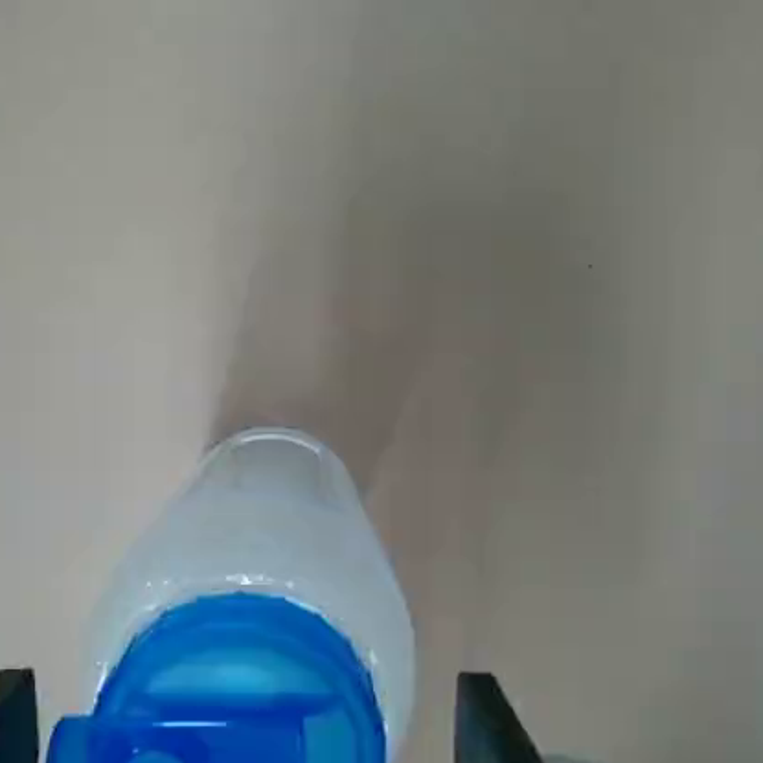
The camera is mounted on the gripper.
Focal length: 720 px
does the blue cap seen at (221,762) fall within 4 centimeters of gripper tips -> yes
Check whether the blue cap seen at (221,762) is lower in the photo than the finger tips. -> yes
